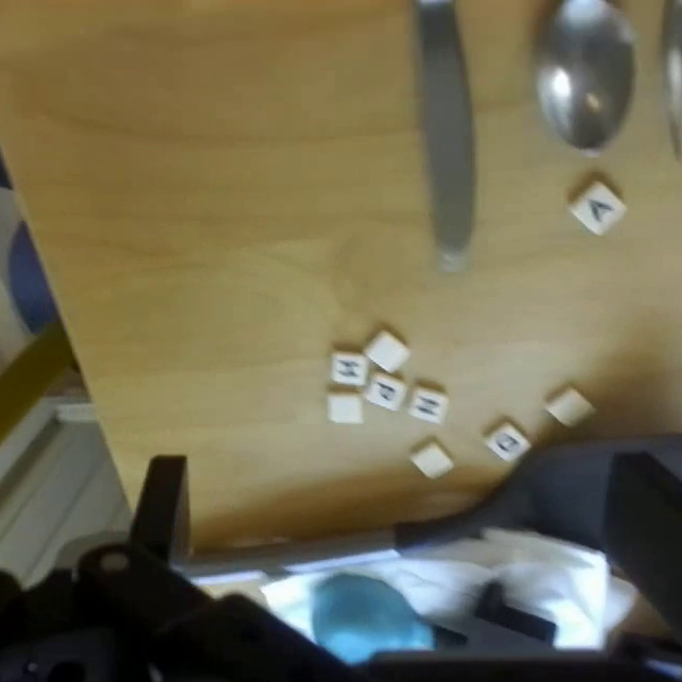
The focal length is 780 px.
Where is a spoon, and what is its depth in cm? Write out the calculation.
Position in the image: (587, 67)
Edge pixels: (536, 77), (633, 77)
Apparent size = 633 − 536 = 97 px
Real size ≈ 4.1 cm
Depth = focal length × real size / apparent size = 780 × 4.1 / 97 = 33.0 cm
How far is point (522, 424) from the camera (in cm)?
45.5
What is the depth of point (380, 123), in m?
0.384
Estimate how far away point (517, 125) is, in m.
0.372
